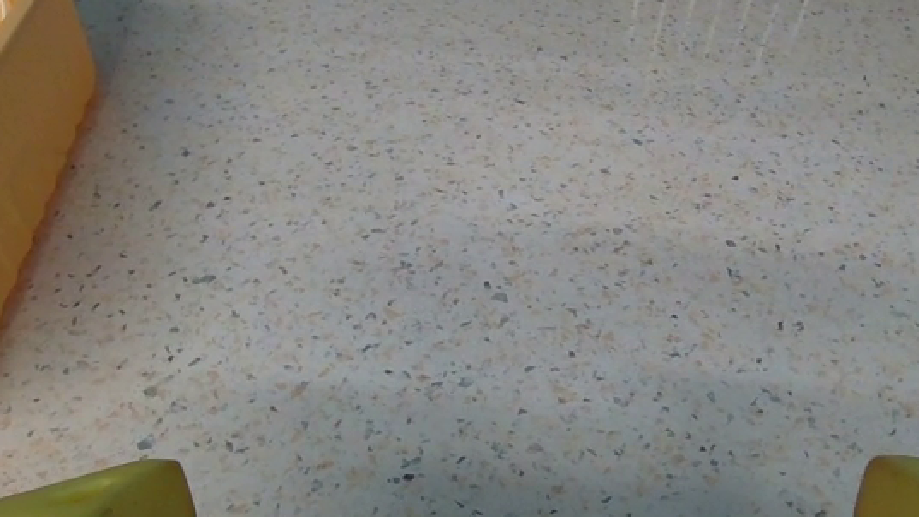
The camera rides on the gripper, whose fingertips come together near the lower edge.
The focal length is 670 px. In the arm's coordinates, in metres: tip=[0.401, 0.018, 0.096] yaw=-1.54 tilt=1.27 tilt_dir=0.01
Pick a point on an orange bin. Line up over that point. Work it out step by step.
Orange bin: at (28, 77)
Spot straight below the gripper: below the picture
Error right in the picture ~ -0.164 m
Error up in the picture ~ 0.156 m
Picture right, in the arm's axes = (cos(yaw), sin(yaw)) = (cos(-1.54), sin(-1.54)) = (0.031, -1.000)
Picture up, in the arm's axes = (-sin(yaw), cos(yaw)) = (1.000, 0.031)
Move = error right * picture right + error up * picture up = -0.164 * (0.031, -1.000) + 0.156 * (1.000, 0.031) = (0.151, 0.169) m
Goal = tip + move = (0.401, 0.018) + (0.151, 0.169) = (0.552, 0.187) m
Length of the move = sqrt(0.151**2 + 0.169**2) = 0.227 m
Lined up before moving (within 0.02 m)? 0.227 >= 0.02, so no
